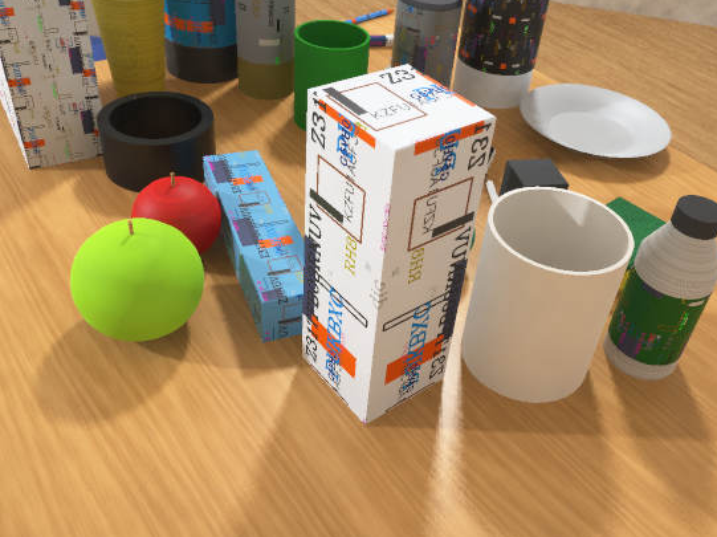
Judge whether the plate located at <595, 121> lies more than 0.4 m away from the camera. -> Yes
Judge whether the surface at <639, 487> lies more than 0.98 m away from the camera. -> No
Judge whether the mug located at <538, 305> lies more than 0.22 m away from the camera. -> Yes
